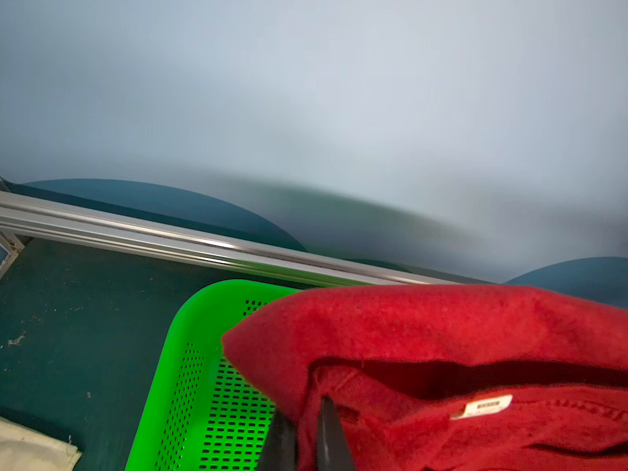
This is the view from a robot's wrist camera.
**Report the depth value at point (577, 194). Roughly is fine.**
From where the picture was taken, point (577, 194) is about 33 cm away.

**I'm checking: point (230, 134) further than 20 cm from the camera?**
Yep.

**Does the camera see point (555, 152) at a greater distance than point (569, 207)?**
Nope.

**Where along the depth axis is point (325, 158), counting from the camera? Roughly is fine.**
In this image, the depth of point (325, 158) is roughly 29 cm.

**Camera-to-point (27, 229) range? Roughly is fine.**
The range from the camera to point (27, 229) is 30 cm.

